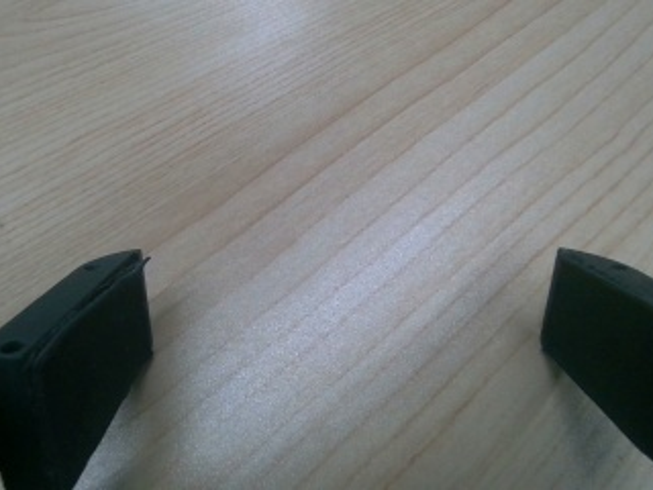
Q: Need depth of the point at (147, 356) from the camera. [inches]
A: 3.7 in
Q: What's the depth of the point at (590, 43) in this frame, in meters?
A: 0.148 m
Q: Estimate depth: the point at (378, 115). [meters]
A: 0.131 m
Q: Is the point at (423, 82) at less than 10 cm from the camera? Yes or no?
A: no
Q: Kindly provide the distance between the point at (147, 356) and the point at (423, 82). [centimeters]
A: 11.0 cm
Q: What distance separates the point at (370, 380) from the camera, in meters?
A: 0.098 m
